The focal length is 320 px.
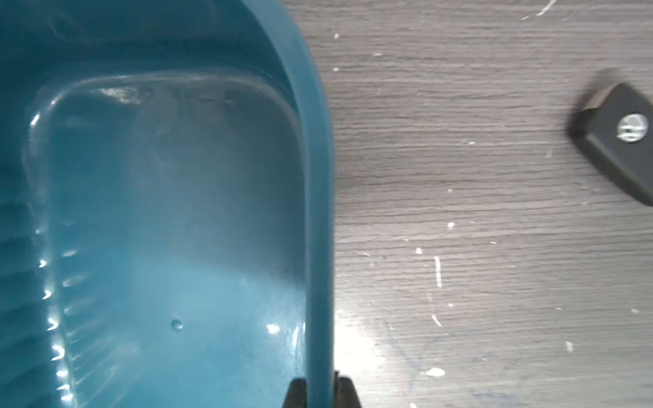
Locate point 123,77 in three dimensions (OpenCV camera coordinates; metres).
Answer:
(-0.092, -0.053, 0.141)

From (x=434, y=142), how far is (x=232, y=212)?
109 millimetres

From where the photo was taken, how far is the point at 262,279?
0.156 m

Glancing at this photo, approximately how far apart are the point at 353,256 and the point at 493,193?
8.2cm

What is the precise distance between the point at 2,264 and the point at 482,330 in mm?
250

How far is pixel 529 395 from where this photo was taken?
0.192 metres

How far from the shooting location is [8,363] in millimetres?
143

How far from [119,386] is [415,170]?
0.191m

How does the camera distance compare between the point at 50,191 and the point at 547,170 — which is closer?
the point at 50,191

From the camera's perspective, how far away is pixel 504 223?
0.584ft

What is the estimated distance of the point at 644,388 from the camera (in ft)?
0.655

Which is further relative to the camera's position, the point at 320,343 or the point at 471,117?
the point at 471,117

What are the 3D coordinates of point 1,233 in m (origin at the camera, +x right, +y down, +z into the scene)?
(-0.151, 0.013, 0.139)

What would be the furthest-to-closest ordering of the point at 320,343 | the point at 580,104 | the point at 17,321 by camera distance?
the point at 580,104, the point at 17,321, the point at 320,343

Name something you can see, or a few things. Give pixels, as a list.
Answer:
- storage box (317, 191)

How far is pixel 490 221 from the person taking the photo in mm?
177

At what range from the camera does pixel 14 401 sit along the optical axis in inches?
5.69

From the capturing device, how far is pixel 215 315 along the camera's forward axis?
0.511ft
